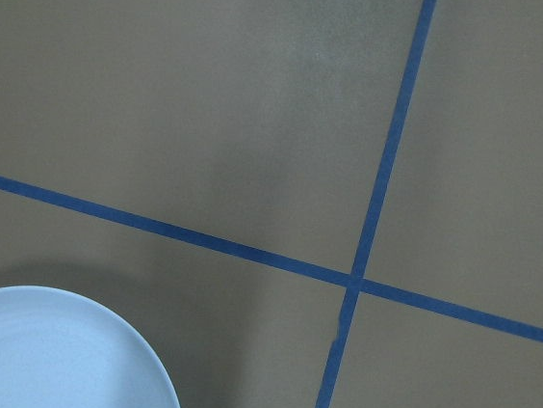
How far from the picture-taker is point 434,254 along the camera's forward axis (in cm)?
34.0

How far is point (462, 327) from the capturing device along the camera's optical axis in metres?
0.335

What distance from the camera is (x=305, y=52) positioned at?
355 mm

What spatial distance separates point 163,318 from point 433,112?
262mm

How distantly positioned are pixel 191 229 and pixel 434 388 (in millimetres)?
217

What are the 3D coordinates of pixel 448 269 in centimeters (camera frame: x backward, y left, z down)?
(-33.9, -13.3, 4.9)

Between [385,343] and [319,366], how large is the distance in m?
0.052

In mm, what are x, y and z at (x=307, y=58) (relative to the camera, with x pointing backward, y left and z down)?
(-354, -28, -115)

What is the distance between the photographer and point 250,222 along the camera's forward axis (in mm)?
342

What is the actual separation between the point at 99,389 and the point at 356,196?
24.1cm

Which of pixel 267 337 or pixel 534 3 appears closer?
pixel 267 337

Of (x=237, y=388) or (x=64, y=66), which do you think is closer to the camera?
(x=237, y=388)

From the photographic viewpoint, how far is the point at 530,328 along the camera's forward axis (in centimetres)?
33.5

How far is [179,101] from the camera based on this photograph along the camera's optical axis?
351 mm

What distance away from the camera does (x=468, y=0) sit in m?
0.359

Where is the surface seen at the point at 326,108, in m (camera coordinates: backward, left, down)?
(-0.350, -0.043, -0.074)

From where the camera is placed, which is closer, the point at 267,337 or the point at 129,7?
the point at 267,337

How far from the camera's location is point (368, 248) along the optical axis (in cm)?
34.0

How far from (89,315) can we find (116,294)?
0.027m

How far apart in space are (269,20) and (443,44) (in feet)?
0.455

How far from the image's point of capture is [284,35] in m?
0.356
